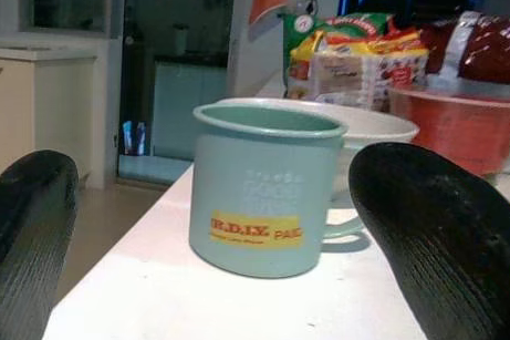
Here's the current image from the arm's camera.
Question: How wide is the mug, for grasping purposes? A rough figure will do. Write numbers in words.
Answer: Eight centimetres

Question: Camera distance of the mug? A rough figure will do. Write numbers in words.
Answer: Twenty-two centimetres

